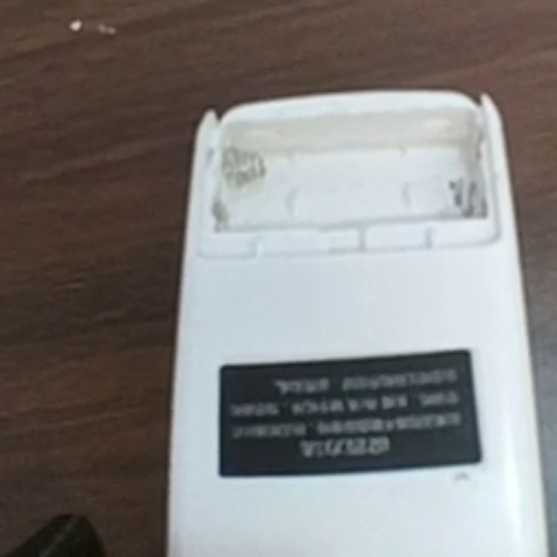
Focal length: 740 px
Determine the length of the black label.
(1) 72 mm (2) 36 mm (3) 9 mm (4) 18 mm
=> 2
